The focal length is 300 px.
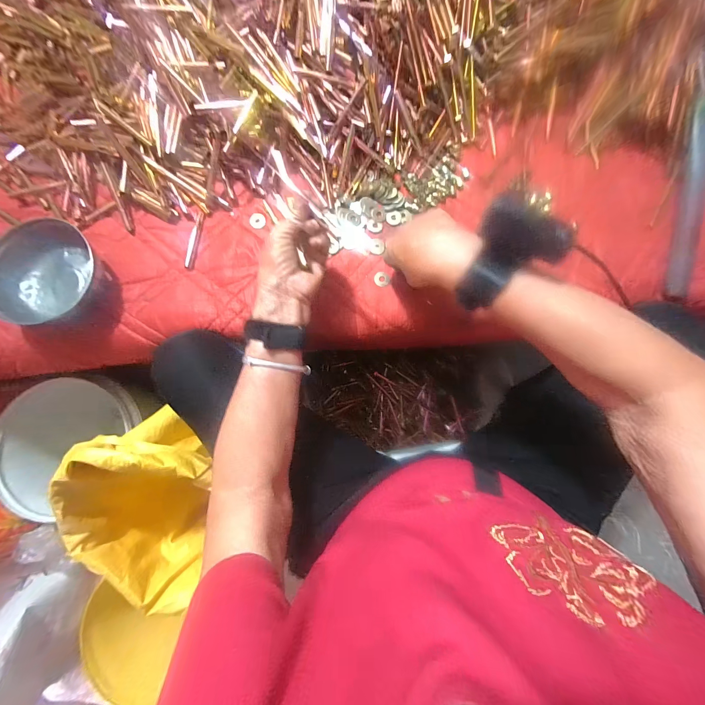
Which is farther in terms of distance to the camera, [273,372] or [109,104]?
[109,104]

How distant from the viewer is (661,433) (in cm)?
20.7

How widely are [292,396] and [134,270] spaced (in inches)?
12.52

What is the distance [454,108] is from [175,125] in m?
0.411

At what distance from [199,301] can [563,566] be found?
0.484 metres

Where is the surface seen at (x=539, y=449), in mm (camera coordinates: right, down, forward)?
(404, 209, 649)

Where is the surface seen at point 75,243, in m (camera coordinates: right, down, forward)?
(-0.387, -0.152, 0.419)

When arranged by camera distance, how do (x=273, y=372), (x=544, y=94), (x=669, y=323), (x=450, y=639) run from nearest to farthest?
(x=450, y=639)
(x=273, y=372)
(x=669, y=323)
(x=544, y=94)

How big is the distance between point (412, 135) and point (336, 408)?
22.99 inches

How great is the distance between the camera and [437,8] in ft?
1.358

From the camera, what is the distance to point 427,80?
0.428 metres

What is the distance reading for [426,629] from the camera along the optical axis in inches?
7.72

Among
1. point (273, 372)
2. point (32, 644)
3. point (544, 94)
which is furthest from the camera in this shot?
point (32, 644)

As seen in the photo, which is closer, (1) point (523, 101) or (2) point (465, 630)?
(2) point (465, 630)

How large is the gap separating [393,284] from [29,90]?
64.3 centimetres

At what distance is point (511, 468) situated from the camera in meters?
0.694

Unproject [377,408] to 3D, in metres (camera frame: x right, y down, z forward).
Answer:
(0.061, 0.138, 0.733)

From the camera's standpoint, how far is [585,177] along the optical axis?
452 mm

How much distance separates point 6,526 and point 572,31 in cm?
128.4

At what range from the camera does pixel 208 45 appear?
15.70 inches

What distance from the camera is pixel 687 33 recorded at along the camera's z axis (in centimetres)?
39.5

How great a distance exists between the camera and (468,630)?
0.620 ft
